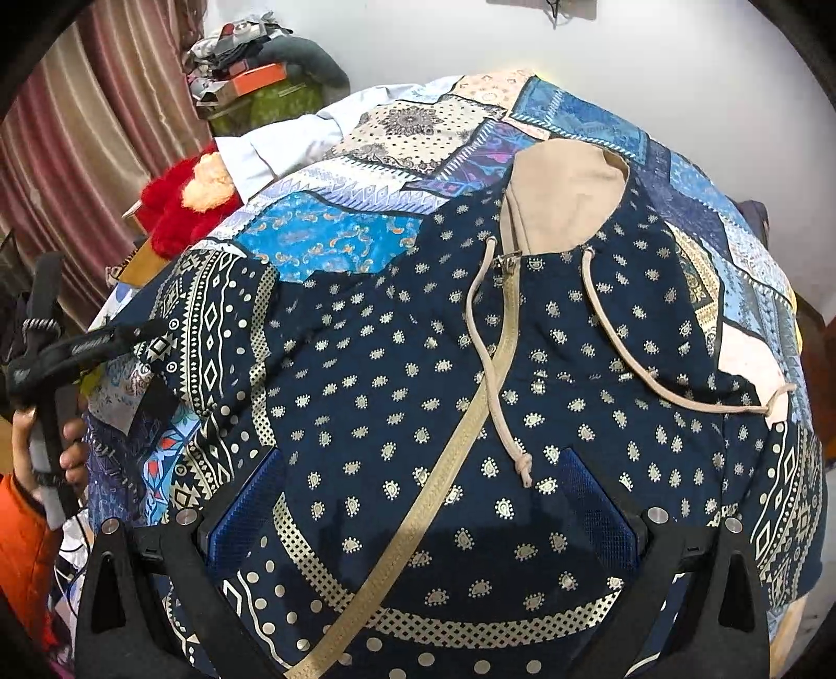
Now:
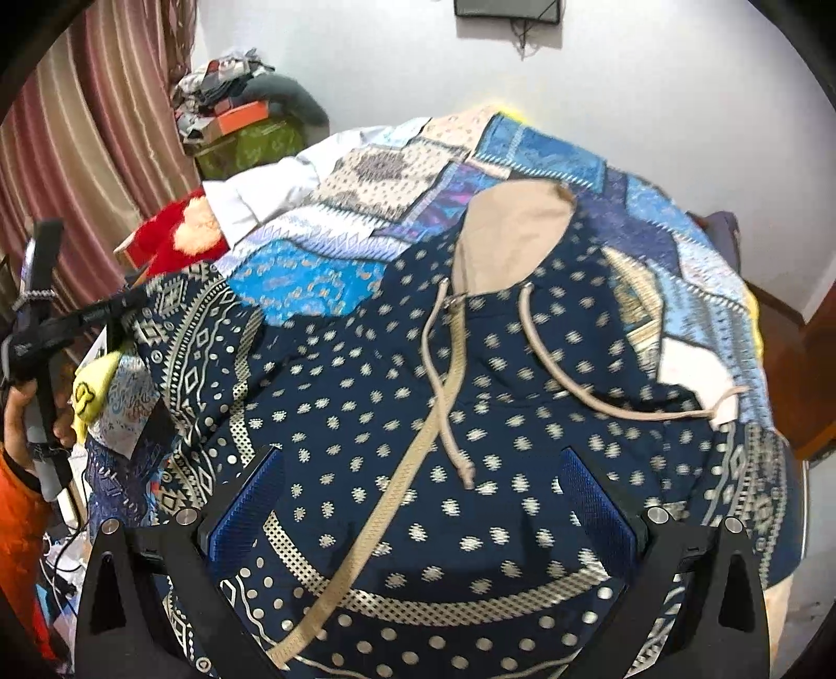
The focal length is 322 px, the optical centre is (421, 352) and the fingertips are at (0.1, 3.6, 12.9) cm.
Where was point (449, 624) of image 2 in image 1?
[496, 646]
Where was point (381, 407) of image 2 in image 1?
[417, 383]
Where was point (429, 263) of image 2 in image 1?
[473, 218]
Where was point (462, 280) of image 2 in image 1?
[512, 238]
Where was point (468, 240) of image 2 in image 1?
[517, 196]
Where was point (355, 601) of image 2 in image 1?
[387, 622]
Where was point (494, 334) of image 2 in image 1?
[554, 301]
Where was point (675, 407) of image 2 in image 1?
[735, 400]
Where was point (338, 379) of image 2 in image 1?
[367, 351]
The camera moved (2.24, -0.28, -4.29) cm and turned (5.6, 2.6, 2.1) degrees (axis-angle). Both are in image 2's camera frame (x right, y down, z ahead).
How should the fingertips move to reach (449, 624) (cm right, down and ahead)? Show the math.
In image 1: (496, 646)
Lens distortion: too large to triangulate
Depth by eye: about 13.5 cm
Right of the camera: about 1.6 cm
Down from the camera: about 15.7 cm
From the fingertips = (right, down, depth) - fingertips = (1.6, 15.7, 13.5) - (0.1, 3.6, 12.9) = (1.5, 12.1, 0.6) cm
Is that point where the fingertips would close? no
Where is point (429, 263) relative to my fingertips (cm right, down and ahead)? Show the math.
In image 1: (473, 218)
Lens distortion: too large to triangulate
Depth by eye: about 33.4 cm
Right of the camera: about 0.9 cm
Down from the camera: about -9.5 cm
From the fingertips = (right, down, depth) - fingertips = (0.9, -9.5, 33.4) - (0.1, 3.6, 12.9) = (0.8, -13.1, 20.5) cm
Is that point where the fingertips would close? no
